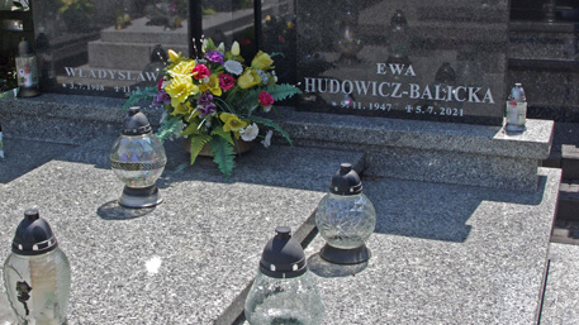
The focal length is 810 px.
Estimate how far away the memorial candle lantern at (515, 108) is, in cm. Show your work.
Edge pixels: (518, 82), (514, 133)
Real size ≈ 17.5 cm
Apparent size = √((518 - 514)² + (133 - 82)²) = 51 px
Distance from the camera = focal length · real size / apparent size = 810 · 17.5 / 51 = 277.9 cm
